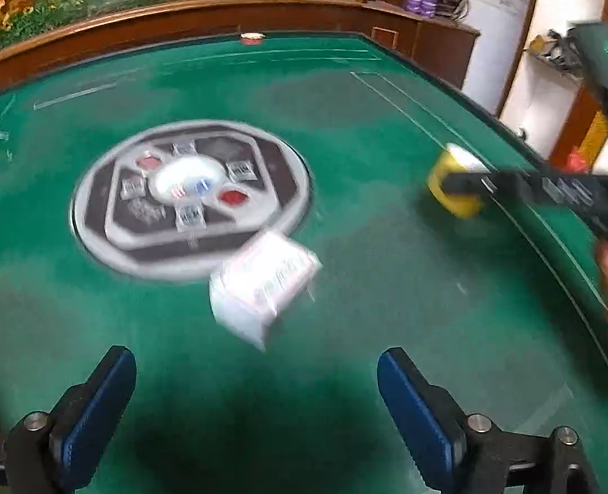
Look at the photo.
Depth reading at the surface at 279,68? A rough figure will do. around 444mm
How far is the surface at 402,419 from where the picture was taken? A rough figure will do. around 95mm
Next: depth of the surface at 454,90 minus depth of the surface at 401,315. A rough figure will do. around 253mm
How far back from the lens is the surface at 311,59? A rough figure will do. around 485mm
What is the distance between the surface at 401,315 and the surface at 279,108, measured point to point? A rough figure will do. around 260mm
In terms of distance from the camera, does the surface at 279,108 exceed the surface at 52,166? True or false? true
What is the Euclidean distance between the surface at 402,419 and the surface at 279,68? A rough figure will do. around 468mm
